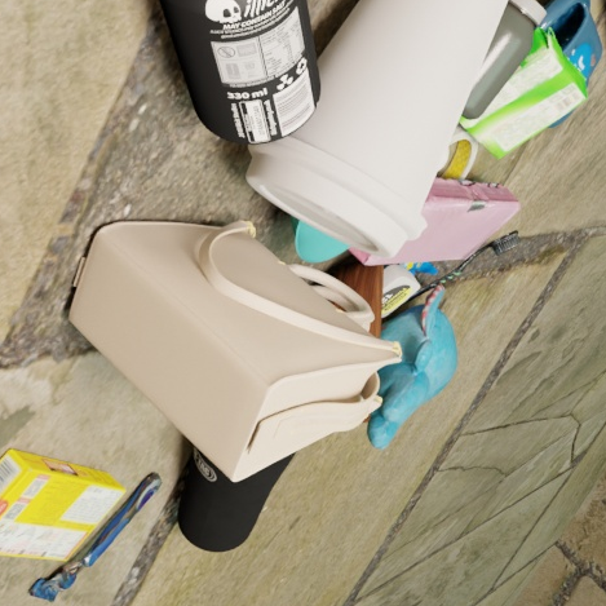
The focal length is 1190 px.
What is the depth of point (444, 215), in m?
1.076
